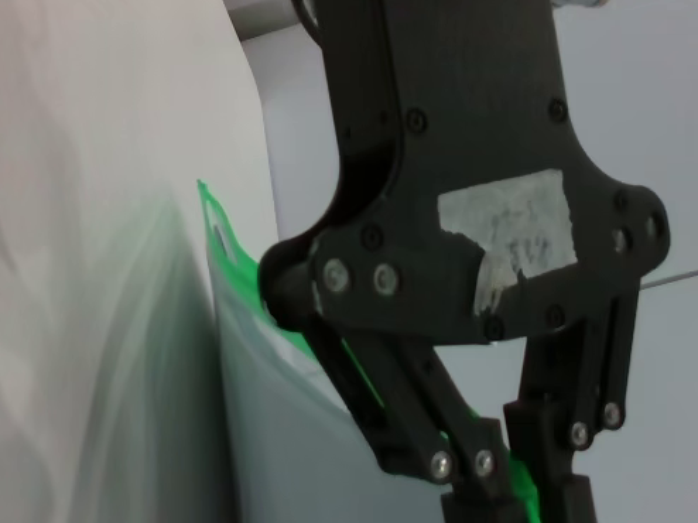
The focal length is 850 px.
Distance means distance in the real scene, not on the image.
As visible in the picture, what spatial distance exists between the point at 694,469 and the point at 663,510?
1.18 inches

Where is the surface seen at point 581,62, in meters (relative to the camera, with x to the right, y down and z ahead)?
(0.179, -0.153, 0.664)

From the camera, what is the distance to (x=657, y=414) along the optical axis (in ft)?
1.65

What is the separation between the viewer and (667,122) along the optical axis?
61.4 centimetres

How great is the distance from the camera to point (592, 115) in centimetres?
63.5

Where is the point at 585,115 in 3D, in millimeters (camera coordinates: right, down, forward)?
(176, -109, 637)

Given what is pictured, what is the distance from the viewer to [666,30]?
0.66m

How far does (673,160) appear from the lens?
59.7 centimetres

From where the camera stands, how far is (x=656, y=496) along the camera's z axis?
1.571 ft

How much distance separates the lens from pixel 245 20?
31.51 inches

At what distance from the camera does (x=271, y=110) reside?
0.77m

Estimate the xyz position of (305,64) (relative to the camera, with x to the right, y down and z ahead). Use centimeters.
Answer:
(-4.0, -18.1, 79.0)

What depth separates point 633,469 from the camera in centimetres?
48.9
